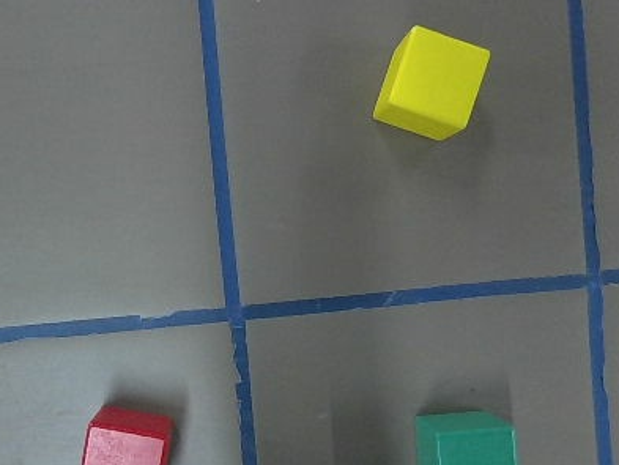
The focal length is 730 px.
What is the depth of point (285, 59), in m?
0.479
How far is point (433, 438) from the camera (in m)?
0.449
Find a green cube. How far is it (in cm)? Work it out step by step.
Position in the image: (467, 451)
Edges: (417, 464), (515, 458)
Size in pixels = √((515 - 417)² + (464 - 458)²) = 98 px
Actual size ≈ 6.1 cm
Distance = focal length × actual size / size in pixels = 730 × 6.1 / 98 = 45.4 cm
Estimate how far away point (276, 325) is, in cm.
48.5
